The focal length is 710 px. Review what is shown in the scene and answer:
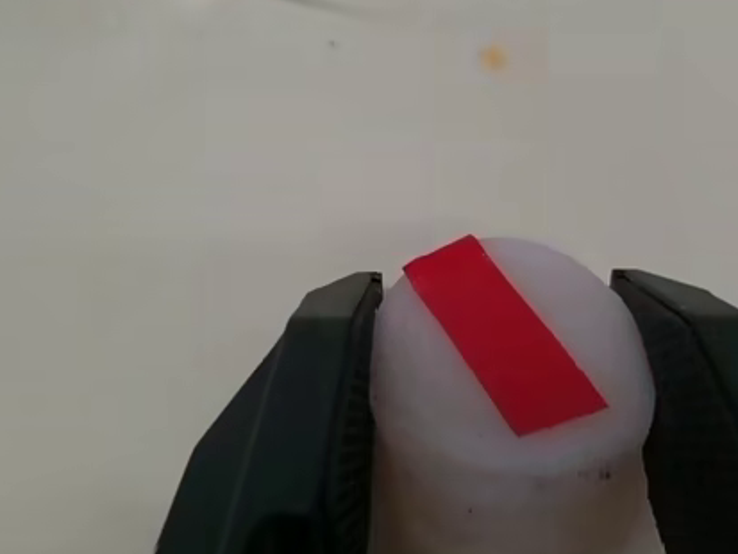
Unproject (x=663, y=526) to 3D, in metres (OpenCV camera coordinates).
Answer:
(0.033, 0.028, 0.079)

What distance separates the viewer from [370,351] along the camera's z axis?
83 millimetres

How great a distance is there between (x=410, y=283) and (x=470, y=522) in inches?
1.13

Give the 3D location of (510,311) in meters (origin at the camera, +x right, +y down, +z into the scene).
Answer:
(0.017, 0.004, 0.083)

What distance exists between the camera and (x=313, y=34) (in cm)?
15.5

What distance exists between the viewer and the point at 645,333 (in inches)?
3.22

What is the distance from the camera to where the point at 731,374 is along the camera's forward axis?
0.066m

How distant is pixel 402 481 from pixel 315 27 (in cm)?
10.8

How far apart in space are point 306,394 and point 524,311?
0.029m

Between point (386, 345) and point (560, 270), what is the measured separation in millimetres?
24

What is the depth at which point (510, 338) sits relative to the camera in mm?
81

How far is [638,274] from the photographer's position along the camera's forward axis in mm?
89

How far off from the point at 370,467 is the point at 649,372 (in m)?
0.034

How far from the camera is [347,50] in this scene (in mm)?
153

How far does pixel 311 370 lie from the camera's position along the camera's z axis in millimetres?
71

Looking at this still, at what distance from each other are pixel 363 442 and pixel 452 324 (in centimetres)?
1.7

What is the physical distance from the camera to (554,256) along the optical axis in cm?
8.9

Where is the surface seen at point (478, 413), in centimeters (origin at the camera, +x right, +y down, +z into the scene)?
(1.2, 1.5, 7.7)
